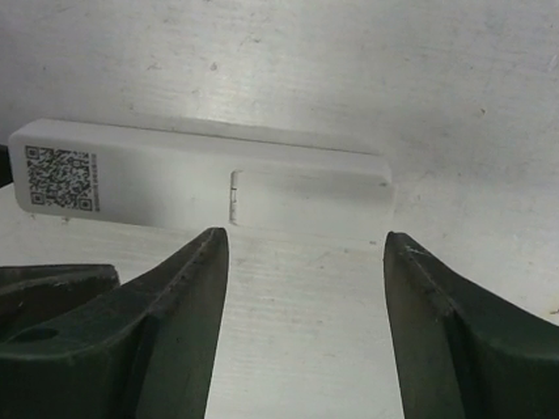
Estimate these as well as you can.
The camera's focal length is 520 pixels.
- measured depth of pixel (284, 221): 20.4 cm
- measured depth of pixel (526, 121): 19.4 cm
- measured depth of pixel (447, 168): 20.7 cm
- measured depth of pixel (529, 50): 18.2 cm
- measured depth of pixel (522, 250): 21.9 cm
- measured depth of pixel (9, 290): 14.5 cm
